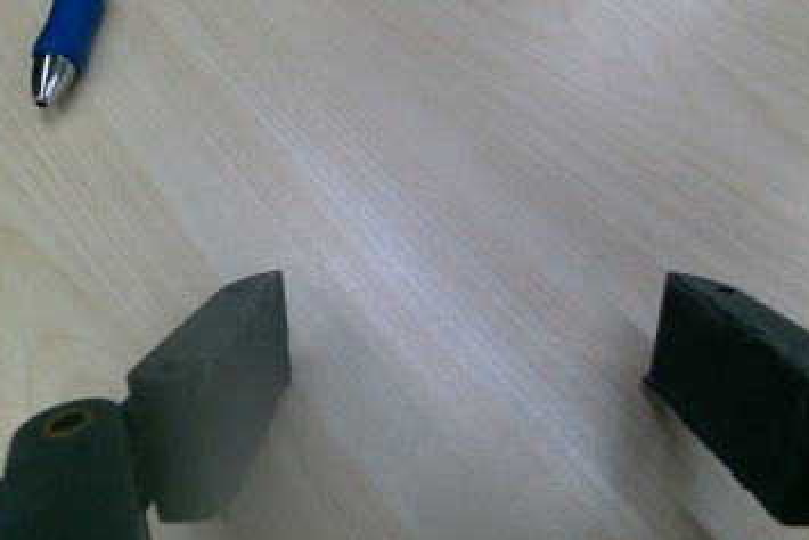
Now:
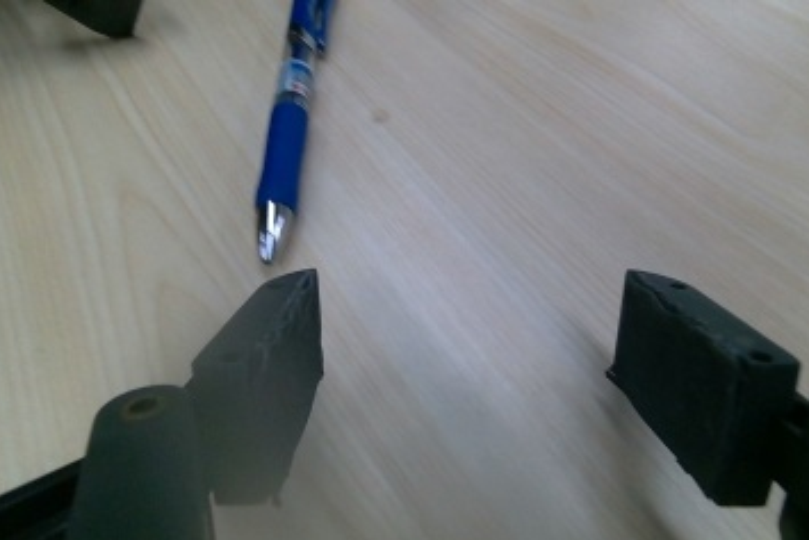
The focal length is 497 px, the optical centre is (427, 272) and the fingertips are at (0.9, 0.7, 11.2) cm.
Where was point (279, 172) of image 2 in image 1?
[63, 25]
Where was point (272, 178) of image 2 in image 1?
[55, 30]
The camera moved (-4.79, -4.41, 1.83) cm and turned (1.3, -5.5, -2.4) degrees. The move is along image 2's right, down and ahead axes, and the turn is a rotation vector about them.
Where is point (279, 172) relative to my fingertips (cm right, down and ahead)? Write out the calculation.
In image 1: (63, 25)
Lens distortion: small
With the camera's turn undone = (63, 25) rotated by (-1.3, 5.5, 2.4) degrees = (144, 40)
Shift in x = 144 - 279 = -135 px
Pixels from centre = 144 - 427 = -283 px
Depth = (focal length * move right - pixels from centre * move ahead) / shift = (497 * (-4.79) - (-283) * 1.83) / (-135) = (-2380.63 - (-517.89)) / (-135) = -1862.74 / (-135) = 13.8 cm
Right of the camera = (x - centre x) * depth / focal length = (279 - 427) * 13.8 / 497 = -4.1 cm
Down from the camera = (y - centre y) * depth / focal length = (172 - 272) * 13.8 / 497 = -2.8 cm
From the fingertips = (right, down, depth) - fingertips = (-4.1, -2.8, 13.8) - (0.9, 0.7, 11.2) = (-5.0, -3.5, 2.6) cm
Between the fingers? no
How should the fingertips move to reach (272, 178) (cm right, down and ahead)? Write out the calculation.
In image 1: (55, 30)
Lens distortion: small
With the camera's turn undone = (55, 30) rotated by (-1.3, 5.5, 2.4) degrees = (137, 45)
Shift in x = 137 - 272 = -135 px
Pixels from centre = 137 - 427 = -290 px
Depth = (focal length * move right - pixels from centre * move ahead) / shift = (497 * (-4.79) - (-290) * 1.83) / (-135) = (-2380.63 - (-530.7)) / (-135) = -1849.93 / (-135) = 13.7 cm
Right of the camera = (x - centre x) * depth / focal length = (272 - 427) * 13.7 / 497 = -4.3 cm
Down from the camera = (y - centre y) * depth / focal length = (178 - 272) * 13.7 / 497 = -2.6 cm
From the fingertips = (right, down, depth) - fingertips = (-4.3, -2.6, 13.7) - (0.9, 0.7, 11.2) = (-5.2, -3.3, 2.5) cm
Between the fingers? no
